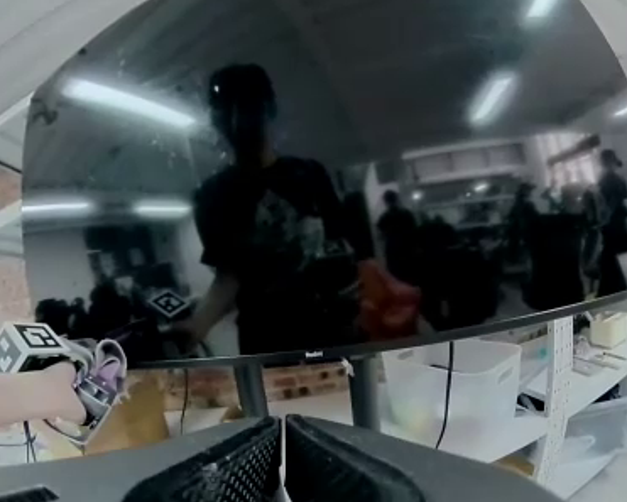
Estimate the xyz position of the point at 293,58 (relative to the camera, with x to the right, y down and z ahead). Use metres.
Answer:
(-0.021, -0.263, 0.312)

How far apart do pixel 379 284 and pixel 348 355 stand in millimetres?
94

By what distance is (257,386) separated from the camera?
1.402 ft

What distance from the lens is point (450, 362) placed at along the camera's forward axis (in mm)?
346

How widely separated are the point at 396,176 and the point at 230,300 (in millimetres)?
257

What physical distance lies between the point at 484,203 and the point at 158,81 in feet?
1.64

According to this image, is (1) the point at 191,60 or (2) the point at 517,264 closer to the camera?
(2) the point at 517,264

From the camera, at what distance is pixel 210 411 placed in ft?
3.20

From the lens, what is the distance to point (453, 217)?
0.947ft

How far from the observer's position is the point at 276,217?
31.3 centimetres

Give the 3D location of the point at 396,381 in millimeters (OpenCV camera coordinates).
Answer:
(273, 405, 737)

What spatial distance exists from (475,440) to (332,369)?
0.72 metres

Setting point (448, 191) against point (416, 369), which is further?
point (416, 369)

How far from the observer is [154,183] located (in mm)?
336

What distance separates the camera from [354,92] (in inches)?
11.92

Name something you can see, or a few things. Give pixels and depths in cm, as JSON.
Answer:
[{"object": "whole TV", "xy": [328, 141], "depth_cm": 30.6}]

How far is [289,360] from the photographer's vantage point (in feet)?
0.99

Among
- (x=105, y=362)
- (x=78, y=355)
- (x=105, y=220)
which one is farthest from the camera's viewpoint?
(x=105, y=220)
